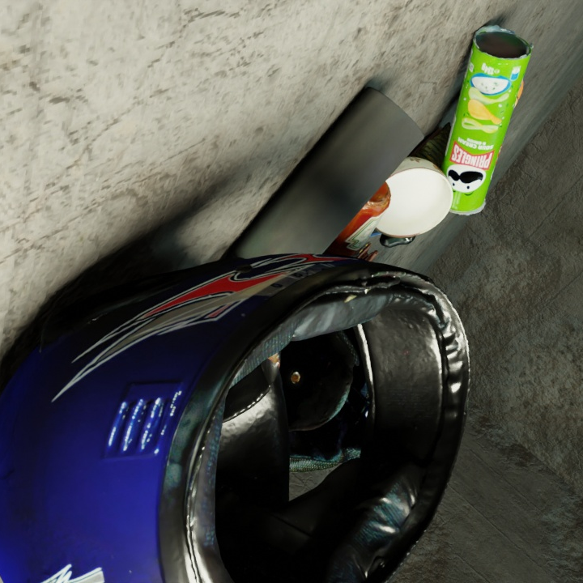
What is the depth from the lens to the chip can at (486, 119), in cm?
92.8
